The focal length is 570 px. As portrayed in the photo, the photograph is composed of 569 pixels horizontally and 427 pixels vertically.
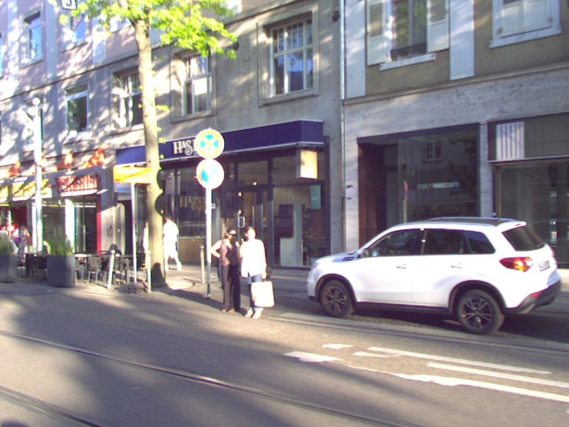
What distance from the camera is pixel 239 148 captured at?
16.4 metres

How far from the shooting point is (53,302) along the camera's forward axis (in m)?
12.4

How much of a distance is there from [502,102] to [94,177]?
15882 millimetres

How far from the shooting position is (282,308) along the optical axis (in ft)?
36.0

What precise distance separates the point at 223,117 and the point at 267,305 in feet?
31.7

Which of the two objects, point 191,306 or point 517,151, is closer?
point 191,306

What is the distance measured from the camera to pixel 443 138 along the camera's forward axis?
14.7 metres

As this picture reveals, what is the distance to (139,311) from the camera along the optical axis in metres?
10.8

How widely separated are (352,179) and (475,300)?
7080 millimetres

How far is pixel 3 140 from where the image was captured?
27832 millimetres

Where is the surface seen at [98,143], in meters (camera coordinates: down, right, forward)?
(-2.69, -7.38, 22.65)

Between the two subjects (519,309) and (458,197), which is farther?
(458,197)

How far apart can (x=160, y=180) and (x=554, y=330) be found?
9.59 metres

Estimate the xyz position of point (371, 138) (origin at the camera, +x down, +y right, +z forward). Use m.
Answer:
(-1.86, 2.21, 14.69)

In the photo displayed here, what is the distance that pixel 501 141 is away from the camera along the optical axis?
1248 cm

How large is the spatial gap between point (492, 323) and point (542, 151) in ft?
15.8

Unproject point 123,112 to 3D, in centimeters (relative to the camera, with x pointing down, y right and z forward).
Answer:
(-383, -630, 2235)

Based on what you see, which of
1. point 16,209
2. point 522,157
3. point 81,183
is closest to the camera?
point 522,157

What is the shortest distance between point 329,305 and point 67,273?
26.3ft

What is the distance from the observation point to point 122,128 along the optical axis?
22294 millimetres

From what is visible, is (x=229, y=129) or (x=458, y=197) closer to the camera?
(x=229, y=129)

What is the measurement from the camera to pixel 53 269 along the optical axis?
1498cm

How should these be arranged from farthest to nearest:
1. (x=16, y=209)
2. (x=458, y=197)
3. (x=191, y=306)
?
(x=16, y=209), (x=458, y=197), (x=191, y=306)
